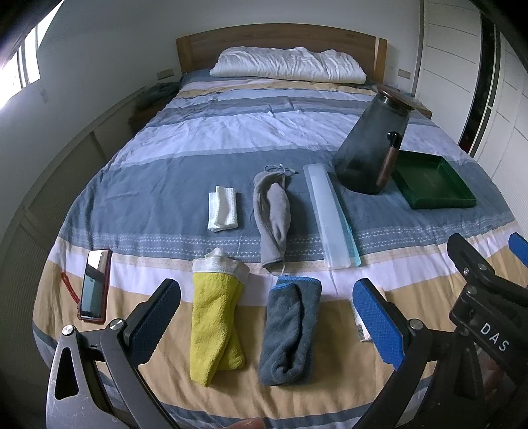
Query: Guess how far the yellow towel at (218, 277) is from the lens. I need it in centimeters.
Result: 27.5
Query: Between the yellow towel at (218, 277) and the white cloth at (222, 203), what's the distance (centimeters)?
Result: 16.4
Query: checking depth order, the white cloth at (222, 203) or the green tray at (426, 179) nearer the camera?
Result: white cloth
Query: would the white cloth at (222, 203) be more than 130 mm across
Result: no
